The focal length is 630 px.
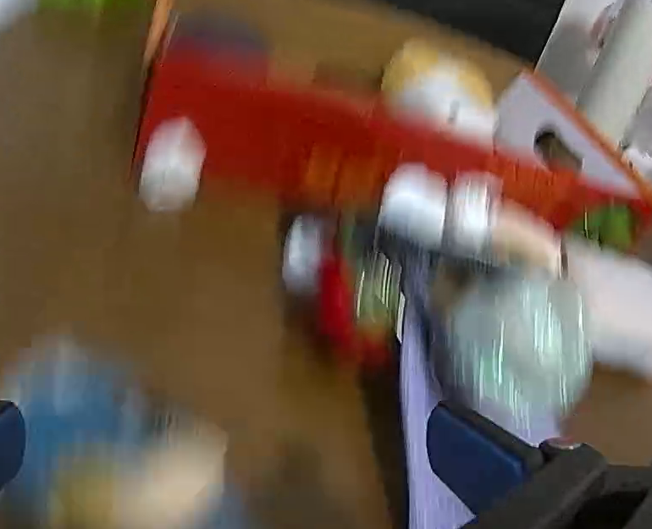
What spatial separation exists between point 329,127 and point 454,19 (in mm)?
358

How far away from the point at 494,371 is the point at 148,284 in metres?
0.14

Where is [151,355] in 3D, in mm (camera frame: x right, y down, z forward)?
(-64, 34, 225)

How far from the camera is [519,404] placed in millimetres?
239

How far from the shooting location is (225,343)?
0.24 meters

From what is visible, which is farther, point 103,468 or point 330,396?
point 330,396

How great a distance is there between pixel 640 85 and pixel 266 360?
541 millimetres

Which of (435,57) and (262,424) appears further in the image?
(435,57)

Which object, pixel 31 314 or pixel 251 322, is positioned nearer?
pixel 31 314

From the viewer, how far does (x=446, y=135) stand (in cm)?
31.1

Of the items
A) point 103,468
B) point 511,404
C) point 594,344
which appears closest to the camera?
point 103,468

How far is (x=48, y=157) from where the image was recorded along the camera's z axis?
0.30 meters

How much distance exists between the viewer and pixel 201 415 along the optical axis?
0.21m

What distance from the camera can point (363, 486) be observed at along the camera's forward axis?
214mm

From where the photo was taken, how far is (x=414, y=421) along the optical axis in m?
0.22

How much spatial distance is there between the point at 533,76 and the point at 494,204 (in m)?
0.26

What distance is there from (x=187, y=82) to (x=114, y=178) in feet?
0.22

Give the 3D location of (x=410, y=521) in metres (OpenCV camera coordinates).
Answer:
(0.030, 0.085, 0.198)

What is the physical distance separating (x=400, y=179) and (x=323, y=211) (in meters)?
0.05

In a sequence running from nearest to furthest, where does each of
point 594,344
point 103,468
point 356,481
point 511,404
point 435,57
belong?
1. point 103,468
2. point 356,481
3. point 511,404
4. point 594,344
5. point 435,57

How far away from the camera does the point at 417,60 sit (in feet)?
1.55

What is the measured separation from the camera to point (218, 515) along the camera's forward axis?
0.17m

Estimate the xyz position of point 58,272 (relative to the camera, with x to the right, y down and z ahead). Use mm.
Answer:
(-107, 3, 239)
